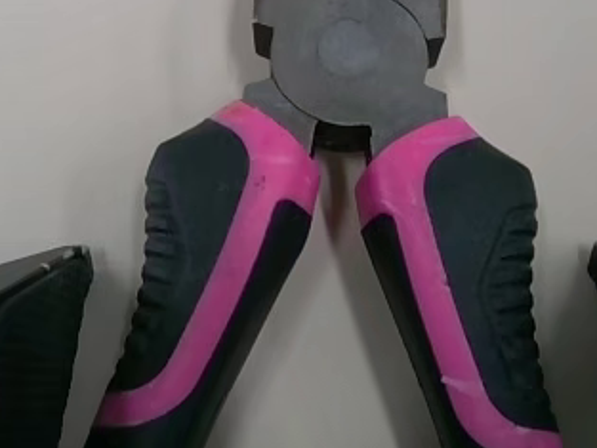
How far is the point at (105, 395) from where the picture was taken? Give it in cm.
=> 8.5 cm
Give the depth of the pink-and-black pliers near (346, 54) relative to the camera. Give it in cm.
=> 10.2 cm
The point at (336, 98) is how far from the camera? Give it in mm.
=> 100 mm
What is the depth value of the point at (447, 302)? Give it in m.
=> 0.086 m
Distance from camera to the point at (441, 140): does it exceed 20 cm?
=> No
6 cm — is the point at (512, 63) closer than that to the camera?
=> No
